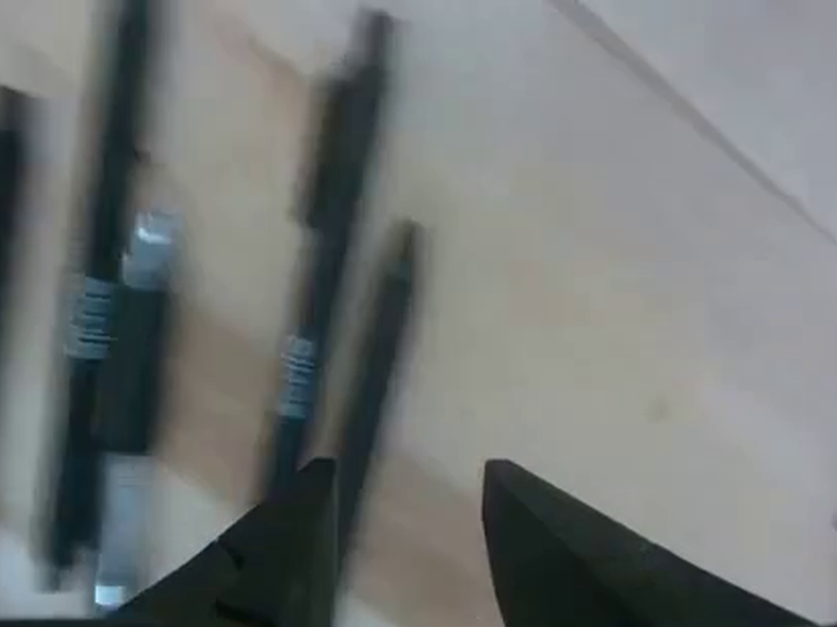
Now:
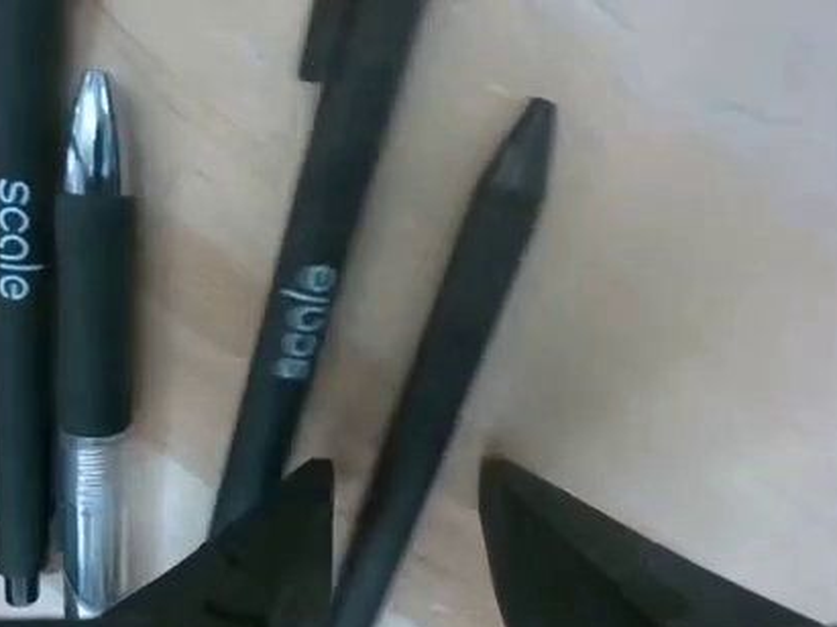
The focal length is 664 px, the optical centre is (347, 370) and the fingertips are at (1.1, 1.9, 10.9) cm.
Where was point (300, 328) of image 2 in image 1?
[294, 382]
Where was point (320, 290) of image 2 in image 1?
[305, 358]
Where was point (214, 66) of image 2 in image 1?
[234, 209]
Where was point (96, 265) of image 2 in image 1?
[143, 336]
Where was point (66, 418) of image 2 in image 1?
[109, 440]
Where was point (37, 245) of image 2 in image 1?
[101, 321]
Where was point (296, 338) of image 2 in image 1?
[291, 389]
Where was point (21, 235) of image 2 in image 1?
[92, 315]
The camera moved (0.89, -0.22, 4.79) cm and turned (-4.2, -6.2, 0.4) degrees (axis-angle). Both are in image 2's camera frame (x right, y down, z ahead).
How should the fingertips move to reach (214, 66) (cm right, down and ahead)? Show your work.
Same point in image 1: (234, 209)
Lens distortion: small
Without the rotation = (234, 209) rotated by (4.2, 6.2, -0.4) degrees = (304, 159)
Disparity in y = 159 - 66 = 93 px
Pixels from centre = 159 - 370 = -211 px
Depth = (focal length * move down - pixels from centre * move ahead) / disparity = (664 * (-0.22) - (-211) * 4.79) / 93 = (-146.08 - (-1010.69)) / 93 = 864.61 / 93 = 9.3 cm
Right of the camera = (x - centre x) * depth / focal length = (214 - 347) * 9.3 / 664 = -1.9 cm
Down from the camera = (y - centre y) * depth / focal length = (66 - 370) * 9.3 / 664 = -4.3 cm
Offset = (right, down, depth) - fingertips = (-1.9, -4.3, 9.3) - (1.1, 1.9, 10.9) = (-3.0, -6.2, -1.6) cm
Would closing now pinch that exact spot? no
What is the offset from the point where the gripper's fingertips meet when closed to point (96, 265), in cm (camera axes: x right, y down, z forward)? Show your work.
Same point in image 1: (143, 336)
Lens distortion: small
Without the rotation = (143, 336) rotated by (4.2, 6.2, -0.4) degrees = (218, 290)
Disparity in x = 218 - 96 = 122 px
Pixels from centre = 218 - 347 = -129 px
Depth = (focal length * move right - pixels from centre * move ahead) / disparity = (664 * 0.89 - (-129) * 4.79) / 122 = (590.96 - (-617.91)) / 122 = 1208.87 / 122 = 9.9 cm
Right of the camera = (x - centre x) * depth / focal length = (96 - 347) * 9.9 / 664 = -3.7 cm
Down from the camera = (y - centre y) * depth / focal length = (265 - 370) * 9.9 / 664 = -1.6 cm
Offset = (right, down, depth) - fingertips = (-3.7, -1.6, 9.9) - (1.1, 1.9, 10.9) = (-4.8, -3.5, -1.0) cm
Would closing now pinch that exact spot? no
